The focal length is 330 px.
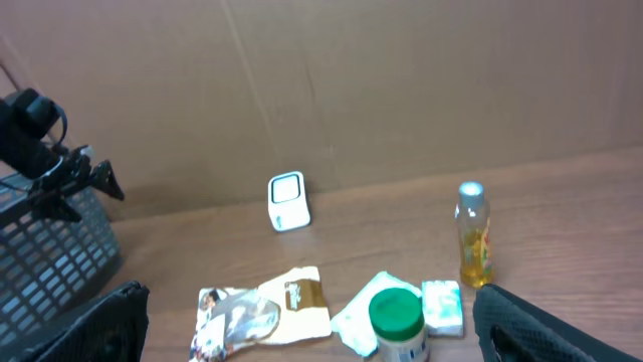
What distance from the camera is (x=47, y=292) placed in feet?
2.093

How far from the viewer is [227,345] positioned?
499 mm

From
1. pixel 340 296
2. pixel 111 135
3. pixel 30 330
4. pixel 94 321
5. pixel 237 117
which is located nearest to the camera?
pixel 94 321

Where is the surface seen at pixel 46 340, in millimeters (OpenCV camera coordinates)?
(-52, 31, 61)

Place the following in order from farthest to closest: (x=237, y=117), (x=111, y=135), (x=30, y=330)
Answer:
(x=111, y=135), (x=237, y=117), (x=30, y=330)

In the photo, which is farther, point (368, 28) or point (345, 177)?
point (345, 177)

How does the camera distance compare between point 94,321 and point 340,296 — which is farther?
point 340,296

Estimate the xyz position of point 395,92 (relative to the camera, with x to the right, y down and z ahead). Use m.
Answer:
(0.169, -0.193, 0.717)

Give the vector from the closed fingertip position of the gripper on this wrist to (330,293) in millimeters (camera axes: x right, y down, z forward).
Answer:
(20, 161, 467)

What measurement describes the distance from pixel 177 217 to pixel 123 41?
1.647 ft

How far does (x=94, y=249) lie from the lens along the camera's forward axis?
74.7 cm

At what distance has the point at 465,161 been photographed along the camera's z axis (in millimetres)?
764

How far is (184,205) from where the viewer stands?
1023 mm

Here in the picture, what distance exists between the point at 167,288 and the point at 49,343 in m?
0.727

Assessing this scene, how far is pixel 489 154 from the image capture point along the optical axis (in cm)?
74.4

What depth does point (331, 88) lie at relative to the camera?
74.3 cm

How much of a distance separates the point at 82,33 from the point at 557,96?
1.102 m

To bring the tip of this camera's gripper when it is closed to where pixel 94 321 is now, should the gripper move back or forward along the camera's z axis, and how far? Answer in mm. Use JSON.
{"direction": "back", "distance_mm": 22}

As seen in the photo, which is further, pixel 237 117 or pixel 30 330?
pixel 237 117

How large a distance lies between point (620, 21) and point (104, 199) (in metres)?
1.401

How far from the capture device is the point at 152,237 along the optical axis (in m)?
0.924

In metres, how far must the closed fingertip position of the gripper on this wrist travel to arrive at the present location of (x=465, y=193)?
0.395

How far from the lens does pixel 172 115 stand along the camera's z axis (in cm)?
86.7

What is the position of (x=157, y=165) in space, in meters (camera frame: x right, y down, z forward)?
(-0.480, -0.042, 0.965)

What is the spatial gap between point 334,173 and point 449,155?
284mm

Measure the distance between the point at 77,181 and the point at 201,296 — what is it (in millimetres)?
293

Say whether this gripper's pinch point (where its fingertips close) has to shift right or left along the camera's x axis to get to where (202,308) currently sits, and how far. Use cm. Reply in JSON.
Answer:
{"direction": "left", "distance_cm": 20.6}
